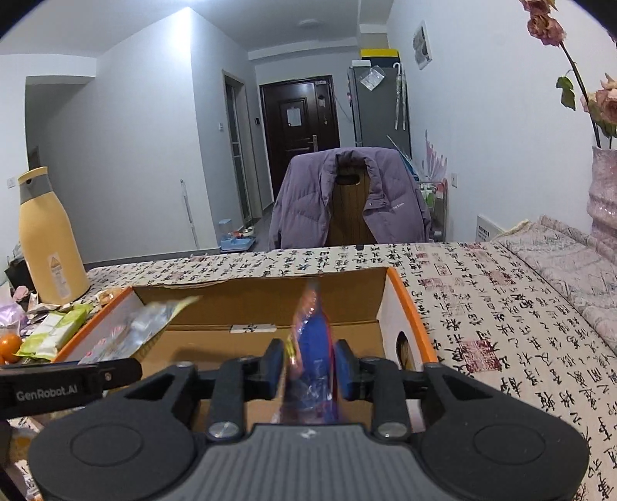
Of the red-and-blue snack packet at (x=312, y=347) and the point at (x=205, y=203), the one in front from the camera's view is the red-and-blue snack packet at (x=312, y=347).
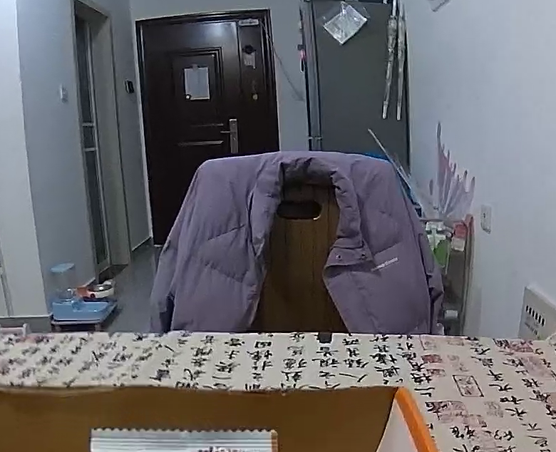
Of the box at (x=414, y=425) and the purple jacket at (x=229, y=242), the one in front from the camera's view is the box.
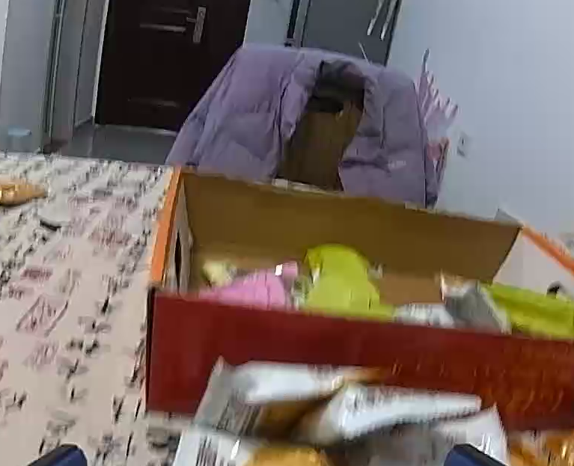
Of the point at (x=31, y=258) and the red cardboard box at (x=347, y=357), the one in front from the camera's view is the red cardboard box at (x=347, y=357).
